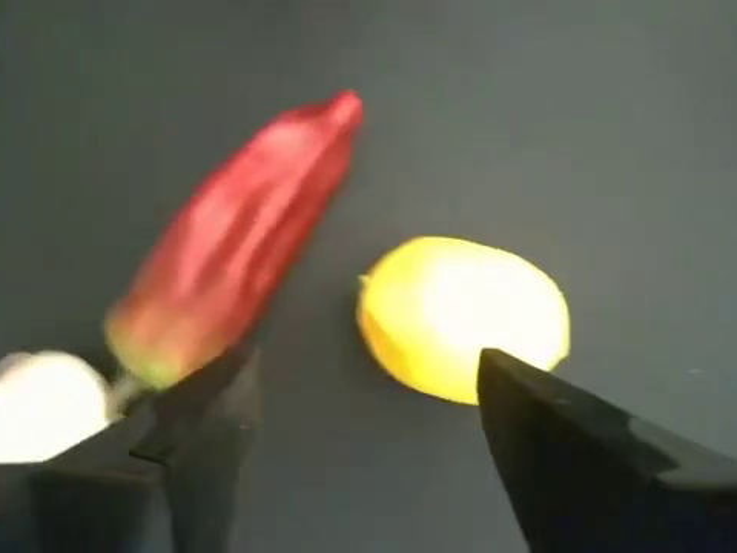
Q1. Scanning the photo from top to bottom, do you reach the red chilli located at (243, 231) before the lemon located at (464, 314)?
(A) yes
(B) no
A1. A

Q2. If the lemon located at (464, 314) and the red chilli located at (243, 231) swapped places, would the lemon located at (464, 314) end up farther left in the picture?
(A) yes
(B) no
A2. A

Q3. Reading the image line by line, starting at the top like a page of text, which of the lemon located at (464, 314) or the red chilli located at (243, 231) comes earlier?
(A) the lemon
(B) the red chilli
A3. B

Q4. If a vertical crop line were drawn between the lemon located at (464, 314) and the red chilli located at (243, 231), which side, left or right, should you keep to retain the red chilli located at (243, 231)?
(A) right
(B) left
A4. B

